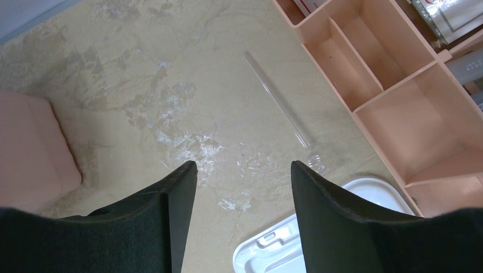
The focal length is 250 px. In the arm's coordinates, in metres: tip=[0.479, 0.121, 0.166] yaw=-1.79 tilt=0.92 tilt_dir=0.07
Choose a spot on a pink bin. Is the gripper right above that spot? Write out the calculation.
Pink bin: at (39, 173)
Going straight down, the gripper lands at: (291, 149)
Gap right in the picture ≈ -0.349 m
Gap up in the picture ≈ -0.036 m
Picture right, in the arm's axes = (cos(yaw), sin(yaw)) = (cos(-1.79), sin(-1.79)) = (-0.217, -0.976)
Picture up, in the arm's axes = (-sin(yaw), cos(yaw)) = (0.976, -0.217)
Move = gap right × picture right + gap up × picture up = -0.349 × (-0.217, -0.976) + (-0.036) × (0.976, -0.217) = (0.041, 0.348) m
New position = tip + move = (0.479, 0.121) + (0.041, 0.348) = (0.520, 0.469) m
Length of the move = √(0.041² + 0.348²) = 0.350 m
Lined up (within 0.02 m)? 0.350 ≥ 0.02, so no
